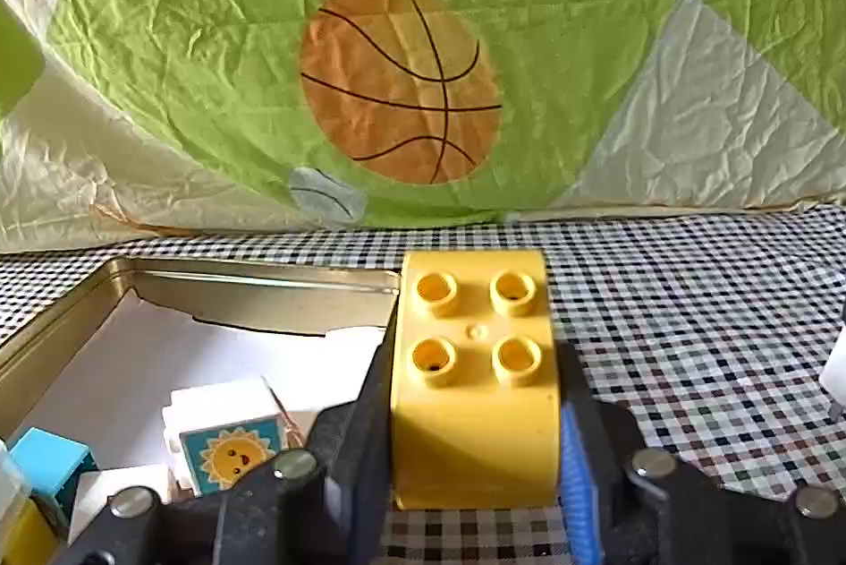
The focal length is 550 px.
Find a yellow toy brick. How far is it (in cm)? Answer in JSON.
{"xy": [477, 407], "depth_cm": 9.5}
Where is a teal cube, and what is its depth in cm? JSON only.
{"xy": [52, 466], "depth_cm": 15.0}
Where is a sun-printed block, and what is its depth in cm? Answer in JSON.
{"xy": [231, 452], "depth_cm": 16.2}
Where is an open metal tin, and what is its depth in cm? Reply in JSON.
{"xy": [34, 354], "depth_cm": 21.7}
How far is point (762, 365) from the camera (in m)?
0.281
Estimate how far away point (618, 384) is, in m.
0.279
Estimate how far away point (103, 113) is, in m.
0.383
